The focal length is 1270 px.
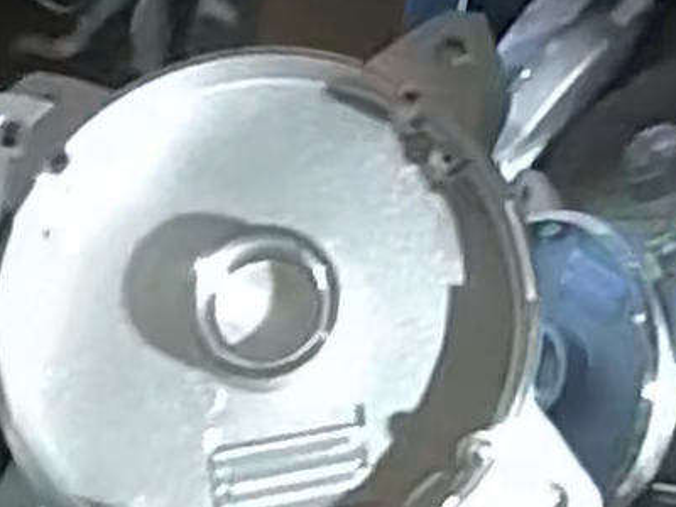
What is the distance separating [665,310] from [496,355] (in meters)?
0.217

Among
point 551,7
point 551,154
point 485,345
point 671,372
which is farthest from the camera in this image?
point 551,154

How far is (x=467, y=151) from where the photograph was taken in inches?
13.38

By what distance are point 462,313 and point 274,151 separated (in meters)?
0.070

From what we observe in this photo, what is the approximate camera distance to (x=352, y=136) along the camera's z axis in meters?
0.350

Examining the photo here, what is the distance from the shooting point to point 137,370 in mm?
338

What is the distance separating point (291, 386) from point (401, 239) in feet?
0.161

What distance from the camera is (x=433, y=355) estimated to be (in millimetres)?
333

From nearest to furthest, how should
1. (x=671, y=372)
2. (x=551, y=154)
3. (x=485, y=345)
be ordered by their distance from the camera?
(x=485, y=345), (x=671, y=372), (x=551, y=154)

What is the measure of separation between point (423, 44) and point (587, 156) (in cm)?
33.3

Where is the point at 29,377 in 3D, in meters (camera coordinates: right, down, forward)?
(-0.079, 0.032, 0.331)

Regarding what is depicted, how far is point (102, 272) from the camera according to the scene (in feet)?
1.123

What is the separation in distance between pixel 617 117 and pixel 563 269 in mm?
120

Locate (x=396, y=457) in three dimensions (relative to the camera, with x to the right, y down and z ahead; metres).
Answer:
(0.015, 0.052, 0.327)

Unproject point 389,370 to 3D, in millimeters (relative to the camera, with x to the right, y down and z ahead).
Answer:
(14, 31, 333)

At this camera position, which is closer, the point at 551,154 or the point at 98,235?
the point at 98,235

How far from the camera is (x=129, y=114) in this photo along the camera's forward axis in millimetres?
342

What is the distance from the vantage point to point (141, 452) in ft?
1.097

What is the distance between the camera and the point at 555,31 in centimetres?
57.1

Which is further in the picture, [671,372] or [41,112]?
[671,372]

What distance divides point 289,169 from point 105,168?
5.0 cm

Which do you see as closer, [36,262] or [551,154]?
[36,262]

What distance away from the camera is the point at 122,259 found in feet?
1.131
